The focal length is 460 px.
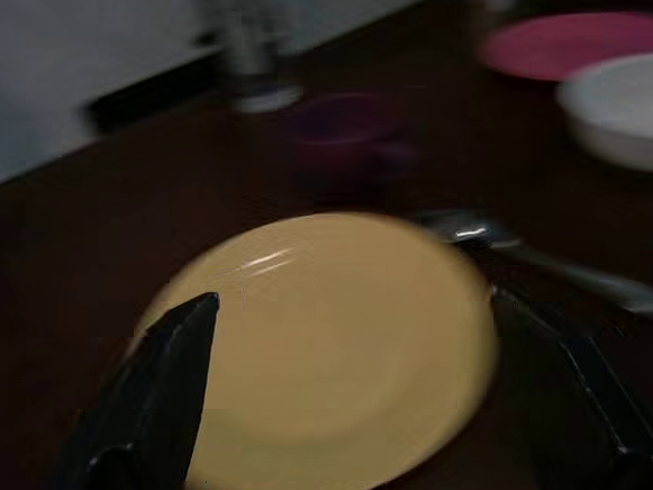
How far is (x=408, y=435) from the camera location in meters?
0.224

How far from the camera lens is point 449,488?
21.4cm

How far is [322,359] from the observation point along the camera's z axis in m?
0.277

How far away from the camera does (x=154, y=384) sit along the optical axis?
7.2 cm

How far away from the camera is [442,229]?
0.351 metres

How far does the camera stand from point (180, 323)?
0.289 feet

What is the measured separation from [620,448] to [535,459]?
0.025 meters

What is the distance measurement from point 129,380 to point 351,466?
0.174 m

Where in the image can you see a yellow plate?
(336, 348)

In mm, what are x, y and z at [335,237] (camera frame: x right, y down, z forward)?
(6, -5, 338)

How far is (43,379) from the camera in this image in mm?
314

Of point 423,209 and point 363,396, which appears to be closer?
point 363,396

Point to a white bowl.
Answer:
[629, 112]

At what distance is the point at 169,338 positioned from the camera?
0.082m

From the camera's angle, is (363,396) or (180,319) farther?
(363,396)

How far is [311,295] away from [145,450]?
0.247 meters

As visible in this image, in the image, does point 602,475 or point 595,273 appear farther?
point 595,273

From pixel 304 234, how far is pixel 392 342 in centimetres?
11.3

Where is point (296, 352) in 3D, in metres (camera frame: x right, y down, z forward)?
(-0.019, 0.067, 0.285)
